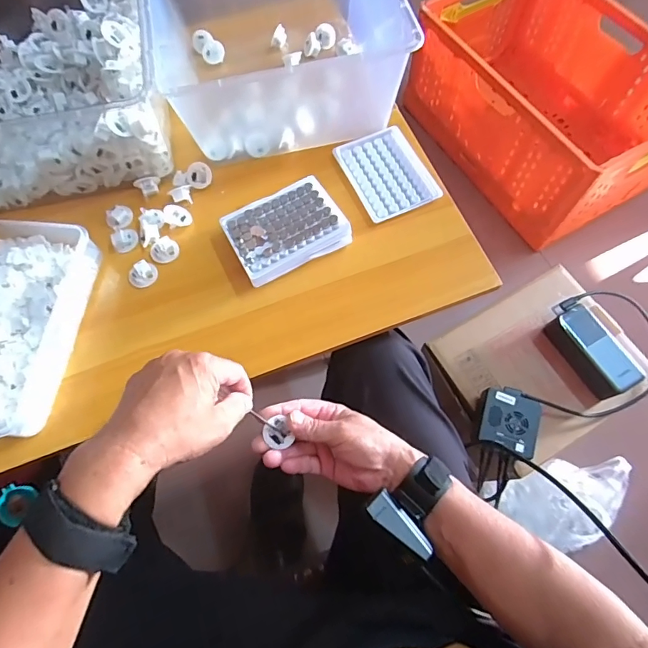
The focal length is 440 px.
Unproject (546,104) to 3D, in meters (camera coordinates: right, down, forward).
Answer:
(0.599, -0.593, 1.135)

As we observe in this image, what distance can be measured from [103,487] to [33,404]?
0.24m

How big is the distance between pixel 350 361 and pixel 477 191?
30.05 inches

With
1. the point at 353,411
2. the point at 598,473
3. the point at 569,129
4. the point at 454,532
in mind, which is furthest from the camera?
the point at 569,129

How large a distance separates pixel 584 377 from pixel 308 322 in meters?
0.41

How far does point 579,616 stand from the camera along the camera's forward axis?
352 mm

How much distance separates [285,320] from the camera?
1.754ft

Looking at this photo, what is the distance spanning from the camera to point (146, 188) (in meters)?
0.55

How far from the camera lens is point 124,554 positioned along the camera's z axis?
11.69 inches

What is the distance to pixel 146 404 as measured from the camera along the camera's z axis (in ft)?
1.07

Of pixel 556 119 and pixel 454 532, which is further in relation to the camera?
pixel 556 119

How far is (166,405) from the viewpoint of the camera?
1.067ft

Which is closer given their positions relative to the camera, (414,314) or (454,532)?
(454,532)

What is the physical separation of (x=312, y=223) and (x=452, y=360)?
31.0 centimetres

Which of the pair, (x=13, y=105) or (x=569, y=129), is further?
(x=569, y=129)

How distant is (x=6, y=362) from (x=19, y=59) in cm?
39.2

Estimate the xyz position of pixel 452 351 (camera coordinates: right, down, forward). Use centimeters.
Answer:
(19.5, 4.0, 66.6)

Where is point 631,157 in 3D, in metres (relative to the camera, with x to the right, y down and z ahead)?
(0.598, -0.325, 0.821)

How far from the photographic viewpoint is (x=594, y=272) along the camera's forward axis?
3.262 feet

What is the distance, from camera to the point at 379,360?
0.50 metres

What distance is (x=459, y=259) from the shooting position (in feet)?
1.74

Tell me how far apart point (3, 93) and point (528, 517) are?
3.477 ft

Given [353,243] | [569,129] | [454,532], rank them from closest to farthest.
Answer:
[454,532], [353,243], [569,129]
